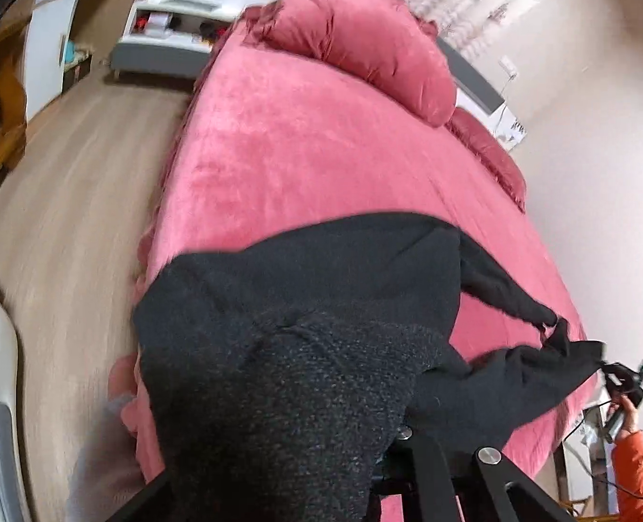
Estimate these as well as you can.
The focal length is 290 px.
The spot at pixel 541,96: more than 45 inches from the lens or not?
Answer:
Yes
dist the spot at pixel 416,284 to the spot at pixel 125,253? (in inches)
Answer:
29.5 inches
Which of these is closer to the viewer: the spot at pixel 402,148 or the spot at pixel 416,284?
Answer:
The spot at pixel 416,284
